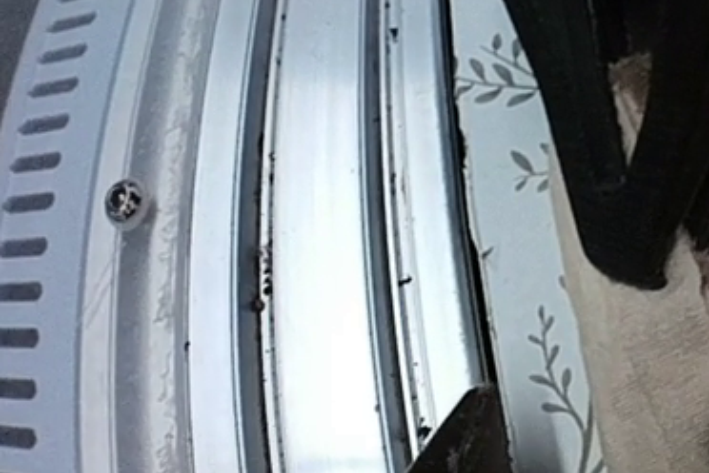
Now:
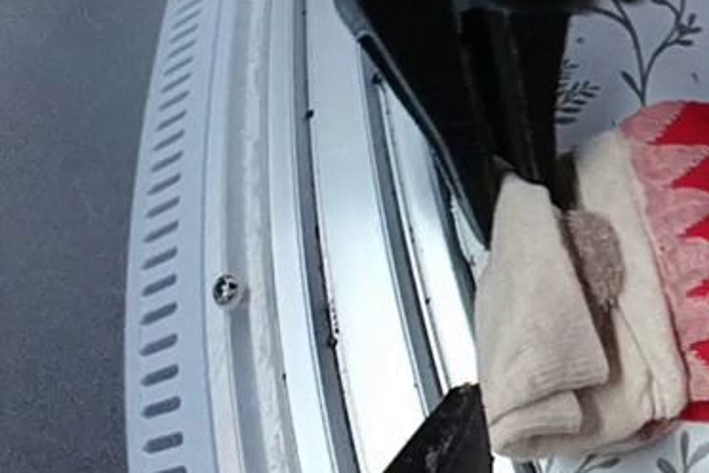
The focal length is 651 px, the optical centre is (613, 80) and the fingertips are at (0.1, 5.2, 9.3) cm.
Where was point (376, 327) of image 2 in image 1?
[328, 300]
